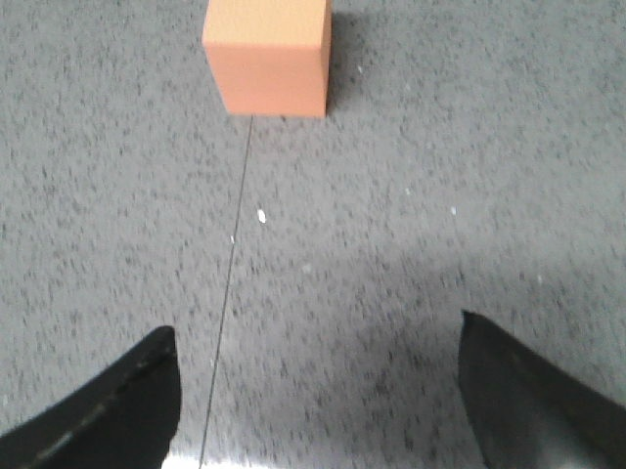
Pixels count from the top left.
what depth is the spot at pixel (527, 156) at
Looks like 11.0 in.
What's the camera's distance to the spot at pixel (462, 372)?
Roughly 4.5 in from the viewpoint.
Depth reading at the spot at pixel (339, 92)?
I'd estimate 11.8 in.
